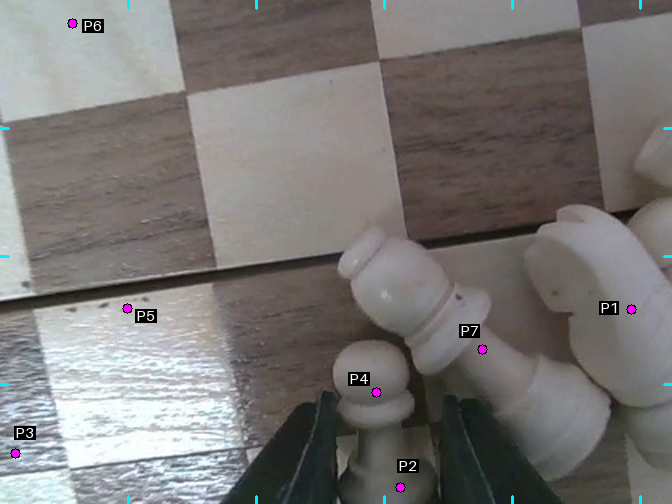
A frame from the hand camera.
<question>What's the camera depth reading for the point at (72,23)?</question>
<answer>Approx. 9.8 centimeters</answer>
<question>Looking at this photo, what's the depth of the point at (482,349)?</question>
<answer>Approx. 8.7 centimeters</answer>
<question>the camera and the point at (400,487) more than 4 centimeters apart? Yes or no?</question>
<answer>Yes</answer>
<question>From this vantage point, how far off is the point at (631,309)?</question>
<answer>Approx. 8.2 centimeters</answer>
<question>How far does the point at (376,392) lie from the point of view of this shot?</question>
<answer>Approx. 9.2 centimeters</answer>
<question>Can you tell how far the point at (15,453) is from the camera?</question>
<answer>Approx. 11.0 centimeters</answer>
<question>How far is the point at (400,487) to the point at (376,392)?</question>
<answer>Approx. 1.4 centimeters</answer>
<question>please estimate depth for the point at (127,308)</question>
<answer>Approx. 10.4 centimeters</answer>
